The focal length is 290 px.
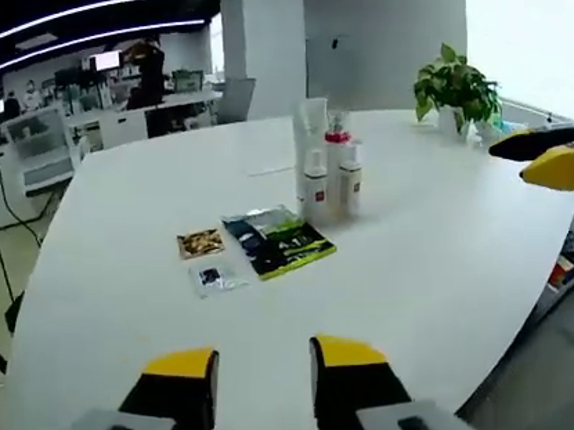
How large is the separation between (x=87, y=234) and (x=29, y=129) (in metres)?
1.521

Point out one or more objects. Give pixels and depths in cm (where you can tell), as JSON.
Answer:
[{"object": "small brown-gold sachet", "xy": [201, 244], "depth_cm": 40.8}, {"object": "green potted plant", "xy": [454, 89], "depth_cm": 89.8}, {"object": "small clear-white sachet", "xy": [213, 279]}, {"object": "large white oval table", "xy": [134, 332], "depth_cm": 26.0}, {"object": "dark green flat sachet pack", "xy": [280, 242], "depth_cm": 40.7}]

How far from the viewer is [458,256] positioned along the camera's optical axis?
0.373 metres

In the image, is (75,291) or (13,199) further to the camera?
(13,199)

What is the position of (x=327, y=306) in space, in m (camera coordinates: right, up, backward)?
(0.045, -0.100, -0.307)

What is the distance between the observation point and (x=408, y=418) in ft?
0.195

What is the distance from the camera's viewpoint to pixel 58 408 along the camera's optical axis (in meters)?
0.158

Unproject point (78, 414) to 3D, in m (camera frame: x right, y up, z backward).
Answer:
(-0.179, -0.180, -0.161)

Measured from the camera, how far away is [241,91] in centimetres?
215.9

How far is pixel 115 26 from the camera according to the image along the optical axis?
3.907 m

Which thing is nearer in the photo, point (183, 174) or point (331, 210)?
point (331, 210)

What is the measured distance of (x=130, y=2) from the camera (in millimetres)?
3461

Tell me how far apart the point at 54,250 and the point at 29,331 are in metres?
0.187

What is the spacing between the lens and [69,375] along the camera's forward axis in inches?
7.66

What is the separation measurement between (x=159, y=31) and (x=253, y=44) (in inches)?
129.58

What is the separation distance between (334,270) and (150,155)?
2.341ft

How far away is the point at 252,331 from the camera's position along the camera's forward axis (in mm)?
276

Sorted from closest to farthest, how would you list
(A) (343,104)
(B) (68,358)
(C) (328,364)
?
(C) (328,364) < (B) (68,358) < (A) (343,104)
